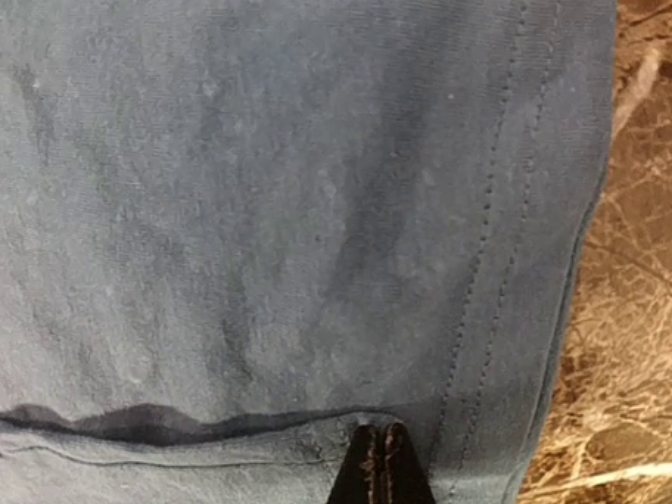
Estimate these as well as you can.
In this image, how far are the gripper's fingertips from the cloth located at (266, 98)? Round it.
3 inches
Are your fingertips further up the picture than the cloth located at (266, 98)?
no
